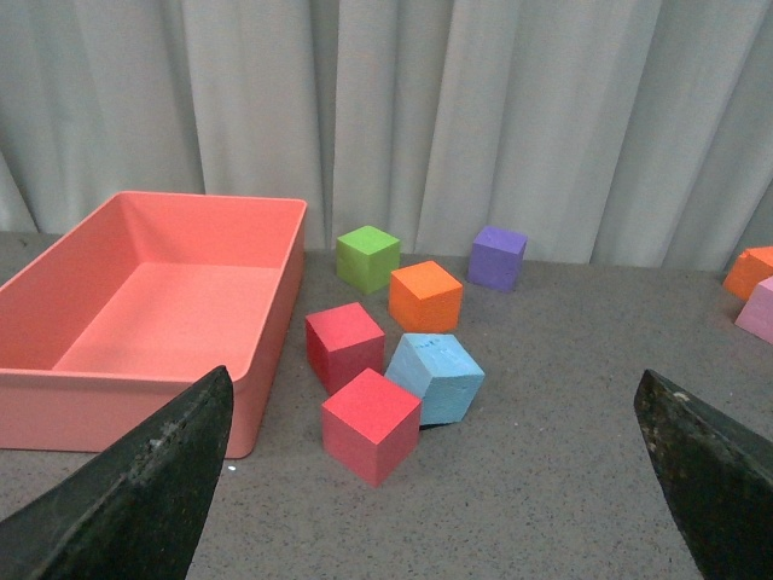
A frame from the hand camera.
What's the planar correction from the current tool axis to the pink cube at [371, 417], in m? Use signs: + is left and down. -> 0.020, 0.202
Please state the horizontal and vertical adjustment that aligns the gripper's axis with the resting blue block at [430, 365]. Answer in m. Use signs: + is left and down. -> -0.030, 0.190
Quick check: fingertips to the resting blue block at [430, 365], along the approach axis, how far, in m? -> 0.254
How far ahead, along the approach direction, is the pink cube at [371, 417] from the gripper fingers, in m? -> 0.204
